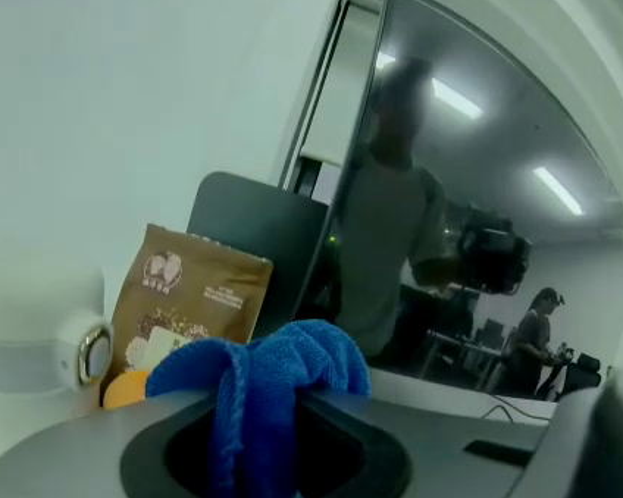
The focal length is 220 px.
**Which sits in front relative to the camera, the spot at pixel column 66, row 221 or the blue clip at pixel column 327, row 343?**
Not found.

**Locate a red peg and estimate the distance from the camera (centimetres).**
No red peg in view.

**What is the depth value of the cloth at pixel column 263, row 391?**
Around 8.0cm.

